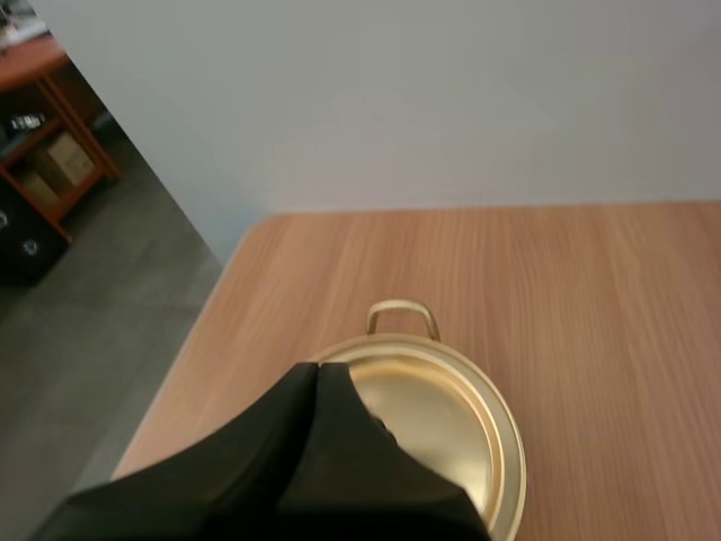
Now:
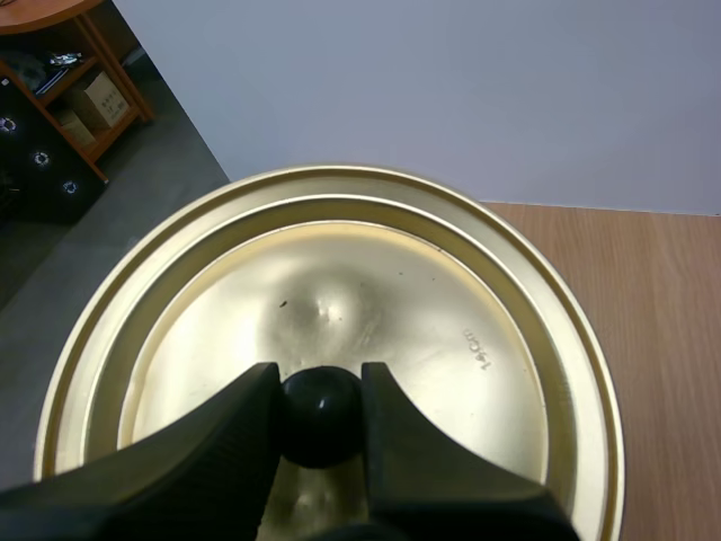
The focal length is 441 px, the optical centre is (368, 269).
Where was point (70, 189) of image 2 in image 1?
[30, 250]
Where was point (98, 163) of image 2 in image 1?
[61, 222]
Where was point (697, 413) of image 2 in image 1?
[671, 390]
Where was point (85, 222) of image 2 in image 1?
[45, 282]
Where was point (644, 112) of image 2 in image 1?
[579, 97]
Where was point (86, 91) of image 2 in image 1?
[49, 152]
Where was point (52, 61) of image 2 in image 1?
[15, 126]
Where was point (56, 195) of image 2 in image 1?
[15, 256]
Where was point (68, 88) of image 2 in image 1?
[31, 150]
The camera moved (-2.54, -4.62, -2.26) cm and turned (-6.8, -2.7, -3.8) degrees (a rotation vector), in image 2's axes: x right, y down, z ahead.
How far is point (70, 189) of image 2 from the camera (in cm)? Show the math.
Same point in image 1: (30, 250)
Lens distortion: small
Corrected for the turn = (30, 250) rotated by (6.8, 2.7, 3.8) degrees = (61, 177)
Parallax in y = 177 - 189 = -12 px
Pixels from centre = 177 - 269 = -92 px
Depth = (focal length × move down - pixels from centre × move ahead) / parallax = (441 × (-4.62) - (-92) × (-2.26)) / (-12) = (-2037.42 - 207.92) / (-12) = -2245.34 / (-12) = 187.1 cm
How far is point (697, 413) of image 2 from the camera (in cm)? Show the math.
Same point in image 1: (671, 390)
Lens distortion: small
Corrected for the turn = (671, 390) rotated by (6.8, 2.7, 3.8) degrees = (686, 359)
Parallax in y = 359 - 413 = -54 px
Pixels from centre = 359 - 269 = 90 px
Depth = (focal length × move down - pixels from centre × move ahead) / parallax = (441 × (-4.62) - 90 × (-2.26)) / (-54) = (-2037.42 - (-203.4)) / (-54) = -1834.02 / (-54) = 34.0 cm
